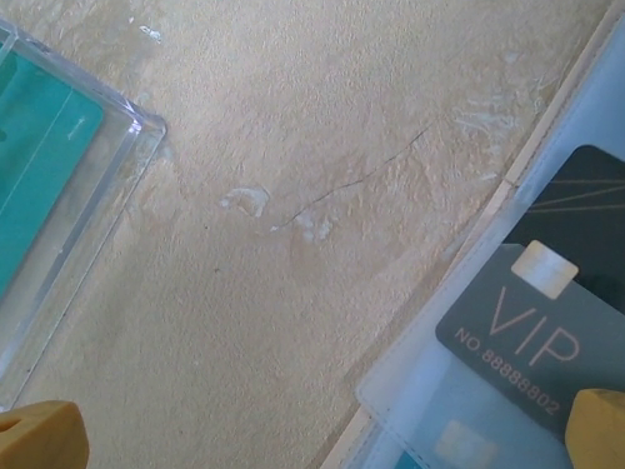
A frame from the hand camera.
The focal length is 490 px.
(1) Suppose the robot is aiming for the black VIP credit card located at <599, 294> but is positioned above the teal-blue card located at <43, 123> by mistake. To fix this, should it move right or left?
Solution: right
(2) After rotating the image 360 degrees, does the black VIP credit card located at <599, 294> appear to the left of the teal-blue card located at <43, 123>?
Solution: no
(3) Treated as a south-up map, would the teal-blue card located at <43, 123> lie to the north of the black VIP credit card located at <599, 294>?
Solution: no
